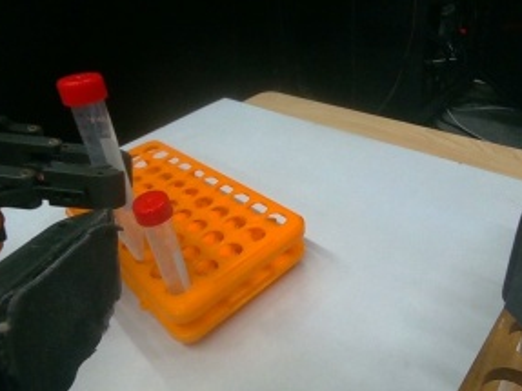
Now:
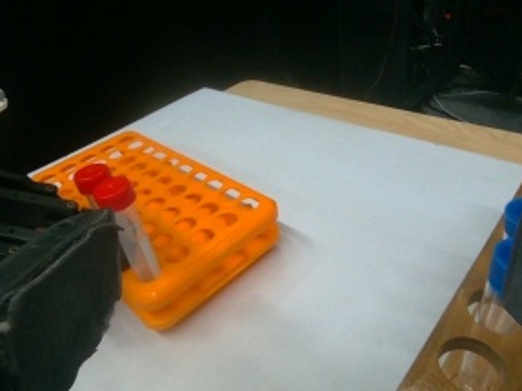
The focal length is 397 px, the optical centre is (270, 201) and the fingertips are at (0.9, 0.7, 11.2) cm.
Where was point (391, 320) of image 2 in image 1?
[418, 342]
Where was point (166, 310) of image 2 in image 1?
[194, 323]
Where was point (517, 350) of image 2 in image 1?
out of view
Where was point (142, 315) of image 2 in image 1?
[169, 327]
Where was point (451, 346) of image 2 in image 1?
[494, 376]
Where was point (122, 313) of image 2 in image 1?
[147, 323]
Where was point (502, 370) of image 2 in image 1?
out of view
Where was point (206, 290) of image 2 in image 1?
[233, 304]
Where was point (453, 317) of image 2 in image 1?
[495, 346]
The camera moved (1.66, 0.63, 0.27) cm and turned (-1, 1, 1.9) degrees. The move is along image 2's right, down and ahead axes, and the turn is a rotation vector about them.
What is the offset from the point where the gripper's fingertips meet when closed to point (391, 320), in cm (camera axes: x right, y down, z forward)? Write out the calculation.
In image 1: (418, 342)
Lens distortion: small
With the camera's turn undone = (418, 342) rotated by (1, -1, -1.9) degrees = (414, 329)
Disparity in x = 414 - 391 = 23 px
Pixels from centre = 414 - 270 = 144 px
Depth = (focal length * move right - pixels from centre * move ahead) / disparity = (397 * 1.66 - 144 * 0.27) / 23 = (659.02 - 38.88) / 23 = 620.14 / 23 = 27.0 cm
Right of the camera = (x - centre x) * depth / focal length = (391 - 270) * 27.0 / 397 = 8.2 cm
Down from the camera = (y - centre y) * depth / focal length = (320 - 201) * 27.0 / 397 = 8.1 cm
Offset = (right, down, depth) - fingertips = (8.2, 8.1, 27.0) - (0.9, 0.7, 11.2) = (7.3, 7.4, 15.8) cm
Between the fingers? no
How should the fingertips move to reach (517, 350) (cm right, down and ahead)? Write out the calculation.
In image 1: out of view, so can't triangulate
Depth ≈ 14.6 cm
Right of the camera = (x - centre x) * depth / focal length = (517 - 270) * 14.6 / 397 = 9.1 cm
Down from the camera = (y - centre y) * depth / focal length = (350 - 201) * 14.6 / 397 = 5.5 cm
Offset = (right, down, depth) - fingertips = (9.1, 5.5, 14.6) - (0.9, 0.7, 11.2) = (8.2, 4.8, 3.4) cm
Between the fingers? no
